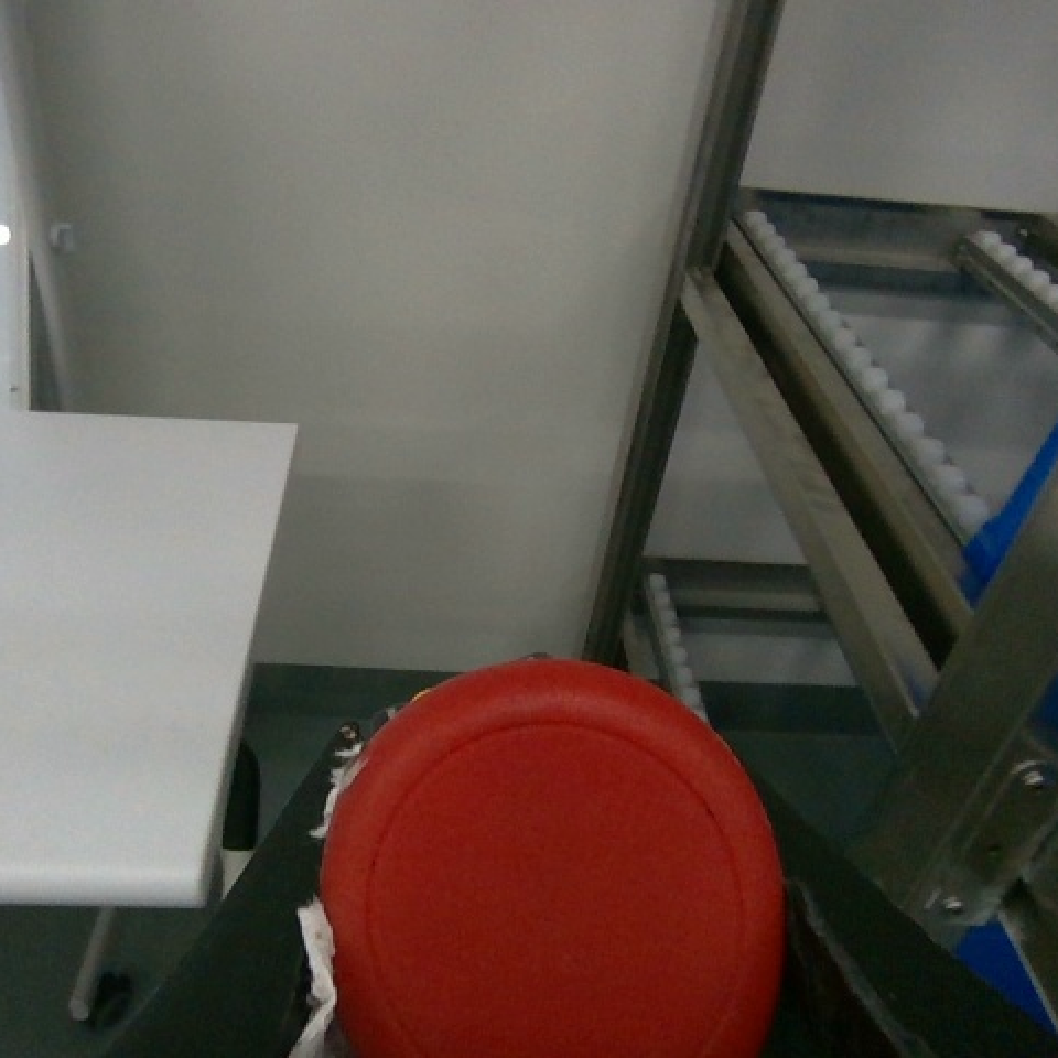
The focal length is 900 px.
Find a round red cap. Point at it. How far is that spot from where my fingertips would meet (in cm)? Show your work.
Where the fingertips would meet: at (521, 759), depth: about 10.0 cm
Round red cap: at (556, 882), depth: about 6.7 cm
Forward = object depth - fingertip depth = 6.7 - 10.0 = -3.3 cm
Right of the fingertips: about 0.0 cm
Down from the fingertips: about 0.2 cm
Total distance = sqrt(forward^2 + right^2 + down^2) = sqrt((-3.3)^2 + 0.0^2 + 0.2^2) = 3.3 cm
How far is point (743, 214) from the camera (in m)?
1.038
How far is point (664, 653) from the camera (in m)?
1.217
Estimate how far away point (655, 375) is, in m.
0.990
